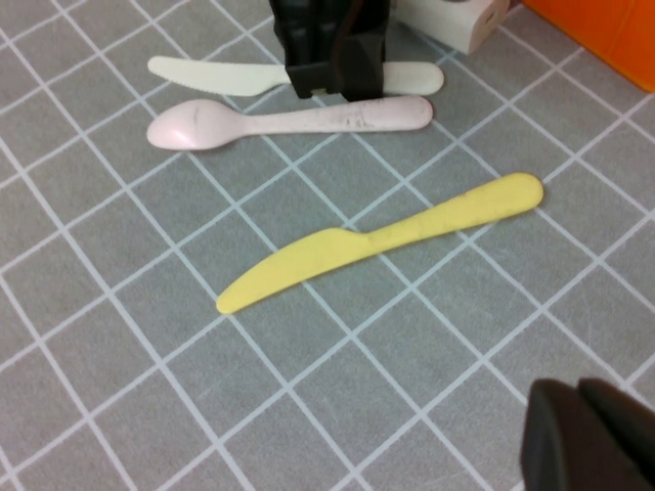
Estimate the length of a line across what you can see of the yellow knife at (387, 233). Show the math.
Physical size ≈ 17.2 cm
Edge pixels: (227, 289), (538, 181)
Apparent size = √((538 − 227)² + (289 − 181)²) = 329 px
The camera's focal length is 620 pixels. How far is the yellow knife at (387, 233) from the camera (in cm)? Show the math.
Depth = focal length × physical size ÷ apparent size = 620 × 17.2 ÷ 329 = 32.4 cm
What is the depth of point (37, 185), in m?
0.35
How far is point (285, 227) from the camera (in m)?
0.33
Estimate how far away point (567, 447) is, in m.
0.09
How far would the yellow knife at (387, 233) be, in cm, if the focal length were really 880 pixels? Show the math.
Depth = focal length × physical size ÷ apparent size = 880 × 17.2 ÷ 329 = 46.0 cm
